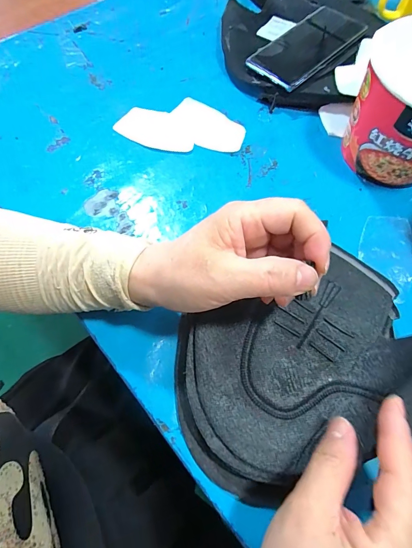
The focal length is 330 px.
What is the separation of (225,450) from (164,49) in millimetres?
477

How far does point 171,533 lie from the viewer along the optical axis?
1.046ft

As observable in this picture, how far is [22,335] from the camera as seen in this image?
997 millimetres

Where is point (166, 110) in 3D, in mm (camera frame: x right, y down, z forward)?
(-48, -197, 393)

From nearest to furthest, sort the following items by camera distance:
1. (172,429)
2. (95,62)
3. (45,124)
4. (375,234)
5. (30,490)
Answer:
(30,490), (172,429), (375,234), (45,124), (95,62)

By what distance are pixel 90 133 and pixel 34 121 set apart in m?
0.07

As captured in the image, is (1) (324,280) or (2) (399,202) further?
(2) (399,202)

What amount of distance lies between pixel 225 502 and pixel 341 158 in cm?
34.9

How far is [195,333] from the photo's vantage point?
257 millimetres

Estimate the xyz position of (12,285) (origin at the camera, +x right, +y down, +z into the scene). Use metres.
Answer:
(-0.149, 0.009, 0.253)

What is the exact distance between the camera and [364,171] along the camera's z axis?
0.35 m

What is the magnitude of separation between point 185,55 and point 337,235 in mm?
316

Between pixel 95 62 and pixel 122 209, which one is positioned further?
pixel 95 62

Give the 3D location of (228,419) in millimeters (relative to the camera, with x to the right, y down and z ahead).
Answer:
(15, 102, 234)

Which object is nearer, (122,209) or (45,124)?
(122,209)

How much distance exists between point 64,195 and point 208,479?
0.964 ft

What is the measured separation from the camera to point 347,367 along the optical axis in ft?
0.81

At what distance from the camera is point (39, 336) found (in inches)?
39.87

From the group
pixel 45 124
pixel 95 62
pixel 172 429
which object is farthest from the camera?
pixel 95 62

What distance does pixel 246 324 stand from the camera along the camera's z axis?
0.26 metres

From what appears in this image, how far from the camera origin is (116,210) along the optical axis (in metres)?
0.34

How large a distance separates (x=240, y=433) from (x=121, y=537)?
6.45 inches

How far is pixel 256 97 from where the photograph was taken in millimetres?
397
